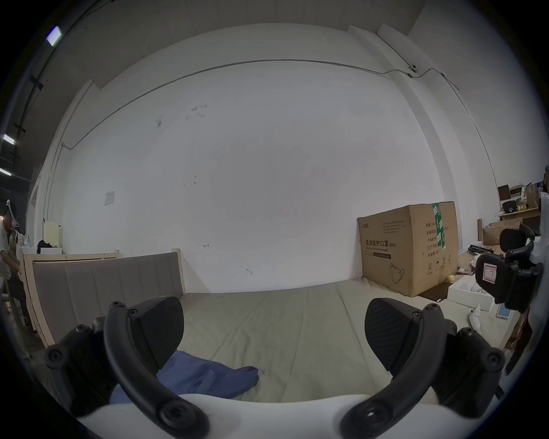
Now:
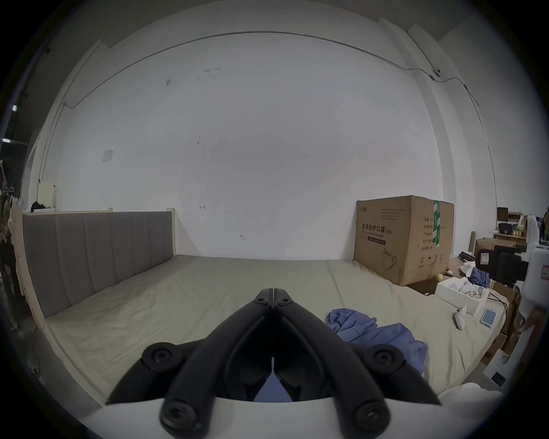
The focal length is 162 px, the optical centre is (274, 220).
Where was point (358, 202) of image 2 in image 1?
[358, 219]
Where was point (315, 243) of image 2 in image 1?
[322, 267]
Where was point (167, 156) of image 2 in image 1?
[167, 198]
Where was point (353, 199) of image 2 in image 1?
[353, 217]
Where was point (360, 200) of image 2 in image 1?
[360, 217]
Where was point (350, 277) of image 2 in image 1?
[359, 296]
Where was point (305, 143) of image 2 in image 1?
[298, 170]
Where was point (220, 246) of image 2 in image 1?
[228, 281]
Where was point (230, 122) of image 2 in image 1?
[222, 158]
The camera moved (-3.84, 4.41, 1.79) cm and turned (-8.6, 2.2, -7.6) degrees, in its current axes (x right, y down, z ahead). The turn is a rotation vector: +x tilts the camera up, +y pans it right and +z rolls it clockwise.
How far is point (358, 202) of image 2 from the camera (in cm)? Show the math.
In image 1: (358, 219)
Lens distortion: too large to triangulate
Depth ≈ 123.9 cm
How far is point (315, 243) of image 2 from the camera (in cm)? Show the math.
In image 1: (322, 267)
Lens distortion: small
Corrected for the turn = (322, 267) rotated by (8.6, -2.2, 7.6) degrees = (309, 246)
Parallax in x = 309 − 315 = -6 px, too small to triangulate
Depth ≈ 124.3 cm
